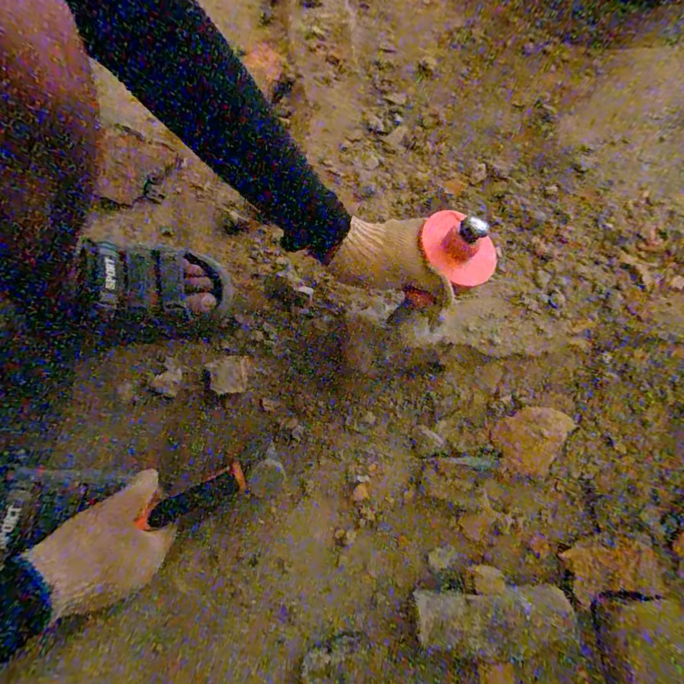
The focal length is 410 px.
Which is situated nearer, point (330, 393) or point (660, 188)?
point (330, 393)

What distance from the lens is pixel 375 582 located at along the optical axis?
45.1 cm

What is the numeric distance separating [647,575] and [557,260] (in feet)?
1.254

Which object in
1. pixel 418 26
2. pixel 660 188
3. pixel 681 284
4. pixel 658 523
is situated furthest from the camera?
pixel 418 26

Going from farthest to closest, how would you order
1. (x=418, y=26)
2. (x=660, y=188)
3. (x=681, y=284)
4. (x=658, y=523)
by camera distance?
(x=418, y=26), (x=660, y=188), (x=681, y=284), (x=658, y=523)

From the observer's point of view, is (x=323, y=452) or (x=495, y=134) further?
(x=495, y=134)

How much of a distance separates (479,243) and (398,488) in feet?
0.965

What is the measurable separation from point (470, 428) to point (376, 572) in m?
0.198

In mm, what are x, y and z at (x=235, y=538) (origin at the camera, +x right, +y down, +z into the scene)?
(-122, 226, 466)

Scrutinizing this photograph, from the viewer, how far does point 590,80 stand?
2.156ft

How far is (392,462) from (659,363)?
14.28 inches

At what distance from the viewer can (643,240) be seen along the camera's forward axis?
1.860 feet

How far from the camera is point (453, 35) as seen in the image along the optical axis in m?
0.674

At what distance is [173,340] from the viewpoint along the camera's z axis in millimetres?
514

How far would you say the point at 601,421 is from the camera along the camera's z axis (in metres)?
0.503

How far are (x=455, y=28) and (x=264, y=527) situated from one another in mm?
817

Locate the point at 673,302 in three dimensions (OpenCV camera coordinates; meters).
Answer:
(0.428, -0.051, 0.524)

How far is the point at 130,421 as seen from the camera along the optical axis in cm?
48.5

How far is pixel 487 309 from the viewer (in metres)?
0.510

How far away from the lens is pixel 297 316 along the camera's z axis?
530mm

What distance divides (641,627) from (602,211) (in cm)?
51.2

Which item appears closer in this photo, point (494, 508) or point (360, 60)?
point (494, 508)

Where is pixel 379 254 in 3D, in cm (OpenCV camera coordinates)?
(3.4, -8.0, 37.2)
